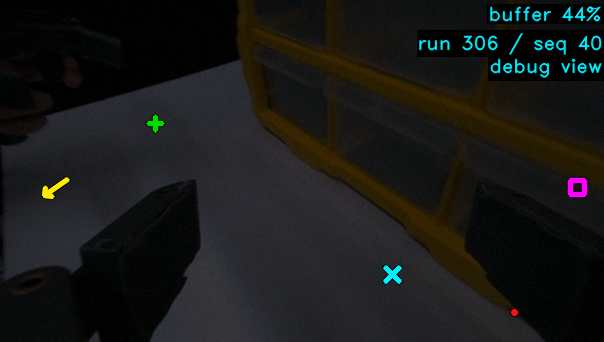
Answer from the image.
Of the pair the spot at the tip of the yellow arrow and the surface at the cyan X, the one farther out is the spot at the tip of the yellow arrow.
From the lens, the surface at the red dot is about 19.9 cm away.
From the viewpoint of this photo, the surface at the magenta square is 14.0 cm away.
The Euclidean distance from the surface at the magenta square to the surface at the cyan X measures 12.6 cm.
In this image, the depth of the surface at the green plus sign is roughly 42.6 cm.
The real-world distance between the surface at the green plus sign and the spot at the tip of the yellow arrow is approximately 15.4 cm.
